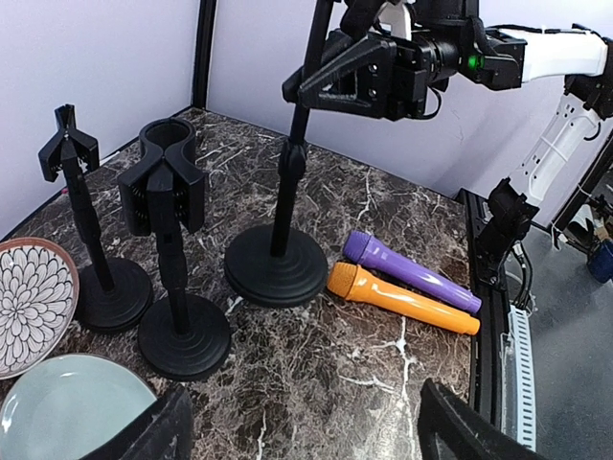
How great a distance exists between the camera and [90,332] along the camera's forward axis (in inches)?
12.67

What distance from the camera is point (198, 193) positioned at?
188 mm

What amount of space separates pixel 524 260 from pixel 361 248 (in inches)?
16.03

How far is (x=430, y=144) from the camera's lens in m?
0.712

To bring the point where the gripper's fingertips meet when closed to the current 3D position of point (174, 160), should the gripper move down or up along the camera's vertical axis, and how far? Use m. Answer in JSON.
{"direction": "up", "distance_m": 0.098}

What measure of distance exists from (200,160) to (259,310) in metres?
0.341

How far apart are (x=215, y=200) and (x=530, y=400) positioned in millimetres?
586

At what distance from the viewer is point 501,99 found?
1.916ft

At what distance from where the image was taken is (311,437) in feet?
0.969

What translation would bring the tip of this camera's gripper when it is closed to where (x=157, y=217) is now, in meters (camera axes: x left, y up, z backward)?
(0.087, 0.063, -0.093)

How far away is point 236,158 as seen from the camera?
632 millimetres

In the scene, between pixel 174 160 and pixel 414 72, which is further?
pixel 414 72

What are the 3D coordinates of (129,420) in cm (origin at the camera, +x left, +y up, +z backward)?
(16.7, -18.7, -25.9)

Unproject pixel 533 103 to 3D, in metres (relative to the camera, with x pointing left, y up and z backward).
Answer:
(-0.516, 0.280, -0.558)

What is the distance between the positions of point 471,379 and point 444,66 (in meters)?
0.385

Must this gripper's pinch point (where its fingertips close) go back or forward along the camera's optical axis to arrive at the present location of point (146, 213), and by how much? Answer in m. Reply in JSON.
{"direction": "forward", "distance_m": 0.094}

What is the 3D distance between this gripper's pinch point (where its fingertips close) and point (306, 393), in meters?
0.271

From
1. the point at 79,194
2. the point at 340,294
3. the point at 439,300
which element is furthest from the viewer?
the point at 439,300

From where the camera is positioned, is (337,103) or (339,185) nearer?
(337,103)

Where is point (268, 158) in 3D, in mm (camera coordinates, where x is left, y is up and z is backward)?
(60, 147, -652)

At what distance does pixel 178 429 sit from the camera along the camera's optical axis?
8.0 centimetres

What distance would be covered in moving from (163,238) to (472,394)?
16.12 inches

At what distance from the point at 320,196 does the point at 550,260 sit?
0.562m

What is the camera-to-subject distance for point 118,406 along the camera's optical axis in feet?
0.867

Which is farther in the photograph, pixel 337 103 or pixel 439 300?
pixel 439 300

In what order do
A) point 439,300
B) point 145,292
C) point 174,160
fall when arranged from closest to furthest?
point 174,160 → point 145,292 → point 439,300

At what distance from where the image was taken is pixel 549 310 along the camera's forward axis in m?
0.487
